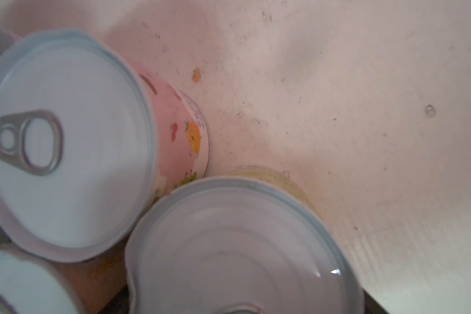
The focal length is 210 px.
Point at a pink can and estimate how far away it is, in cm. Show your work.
Position in the image: (87, 138)
Opposite edges: (8, 50), (138, 218)
Apparent size = sqrt((138 - 8)^2 + (218 - 50)^2) = 212 px
True size: about 7.4 cm
Distance from the camera = focal length * true size / apparent size = 210 * 7.4 / 212 = 7.3 cm
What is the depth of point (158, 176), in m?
0.070
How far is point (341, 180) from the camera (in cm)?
11.4
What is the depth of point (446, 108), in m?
0.104
